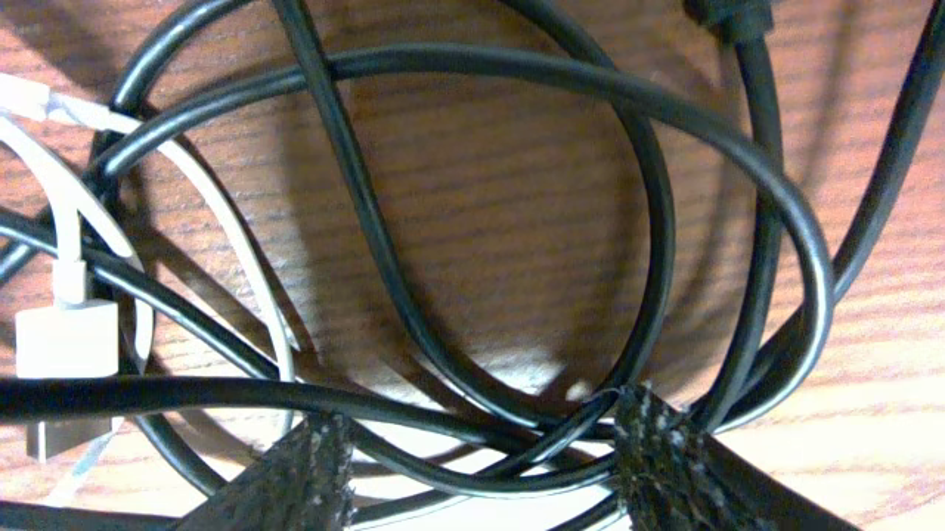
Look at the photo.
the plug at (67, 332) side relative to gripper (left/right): Left
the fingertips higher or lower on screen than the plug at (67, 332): Lower
